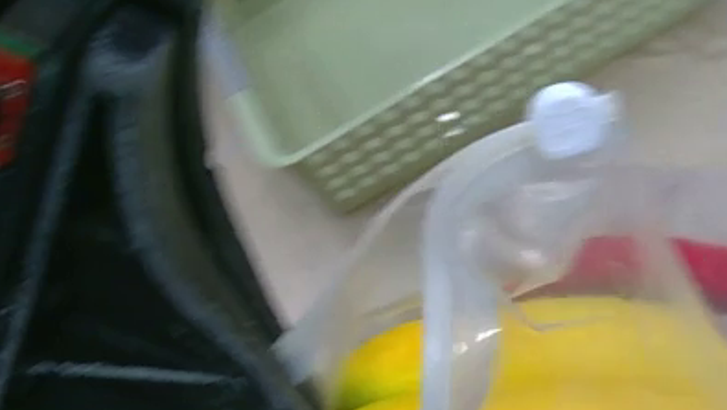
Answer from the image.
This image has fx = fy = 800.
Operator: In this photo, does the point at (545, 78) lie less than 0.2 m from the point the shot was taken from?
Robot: nope
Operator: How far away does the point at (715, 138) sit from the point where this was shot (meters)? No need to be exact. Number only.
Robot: 0.45
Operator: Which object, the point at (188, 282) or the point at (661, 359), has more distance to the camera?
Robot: point at (661, 359)
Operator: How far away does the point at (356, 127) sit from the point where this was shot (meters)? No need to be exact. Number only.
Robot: 0.44
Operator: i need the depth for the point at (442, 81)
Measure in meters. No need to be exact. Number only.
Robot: 0.44
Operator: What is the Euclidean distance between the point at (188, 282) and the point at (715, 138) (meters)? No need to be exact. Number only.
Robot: 0.38
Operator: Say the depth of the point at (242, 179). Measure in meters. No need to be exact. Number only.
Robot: 0.55
